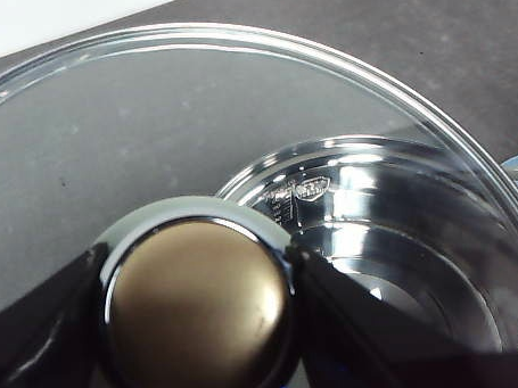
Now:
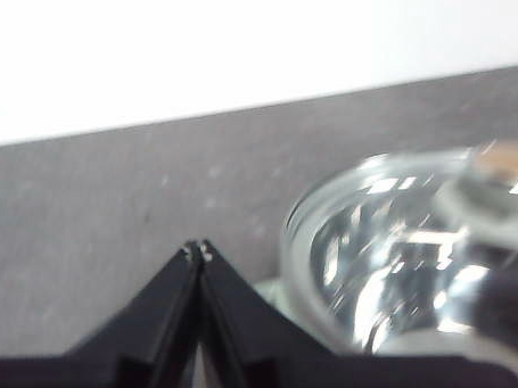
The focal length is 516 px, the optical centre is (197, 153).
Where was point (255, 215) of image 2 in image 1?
[169, 164]
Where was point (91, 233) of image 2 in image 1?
[10, 208]
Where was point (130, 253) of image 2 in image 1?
[52, 226]
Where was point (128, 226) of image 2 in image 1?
[45, 194]
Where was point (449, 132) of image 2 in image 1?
[350, 33]
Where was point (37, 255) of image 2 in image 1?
out of view
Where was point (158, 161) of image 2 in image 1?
[65, 104]
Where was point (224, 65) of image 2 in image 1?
out of view
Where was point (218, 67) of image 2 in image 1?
out of view
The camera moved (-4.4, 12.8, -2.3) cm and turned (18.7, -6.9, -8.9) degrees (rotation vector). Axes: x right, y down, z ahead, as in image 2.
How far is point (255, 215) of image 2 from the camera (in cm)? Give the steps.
In image 1: (169, 164)
Lens distortion: small
Without the rotation = (169, 164) rotated by (-18.7, 6.9, 8.9) degrees = (217, 340)
Parallax in y = 340 − 215 = 125 px
Pixels from centre = 340 − 153 = 187 px
Depth = (focal length × move down − pixels from centre × move ahead) / parallax = (516 × 12.8 − 187 × (-2.3)) / 125 = (6604.8 − (-430.1)) / 125 = 7034.9 / 125 = 56.3 cm
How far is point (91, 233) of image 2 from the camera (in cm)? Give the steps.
In image 1: (10, 208)
Lens distortion: small
Without the rotation = (10, 208) rotated by (-18.7, 6.9, 8.9) degrees = (46, 357)
Parallax in y = 357 − 233 = 124 px
Pixels from centre = 357 − 153 = 204 px
Depth = (focal length × move down − pixels from centre × move ahead) / parallax = (516 × 12.8 − 204 × (-2.3)) / 124 = (6604.8 − (-469.2)) / 124 = 7074 / 124 = 57.0 cm
